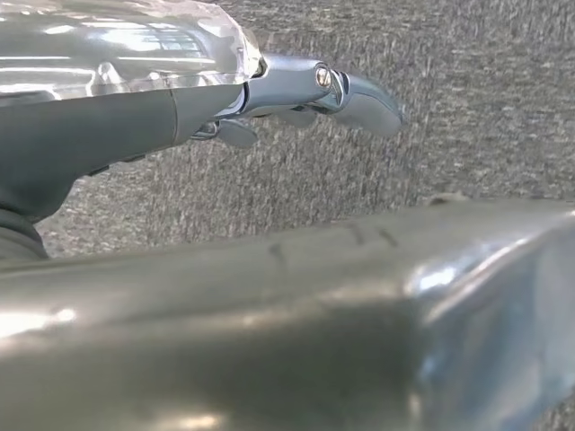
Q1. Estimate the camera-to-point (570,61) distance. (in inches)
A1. about 19.7 inches

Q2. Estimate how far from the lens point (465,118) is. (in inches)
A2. about 20.8 inches

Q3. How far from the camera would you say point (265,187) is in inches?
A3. about 23.5 inches

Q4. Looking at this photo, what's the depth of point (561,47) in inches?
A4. about 19.9 inches

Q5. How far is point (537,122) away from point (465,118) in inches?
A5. about 3.6 inches

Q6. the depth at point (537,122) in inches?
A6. about 19.9 inches

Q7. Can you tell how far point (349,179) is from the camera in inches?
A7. about 22.2 inches

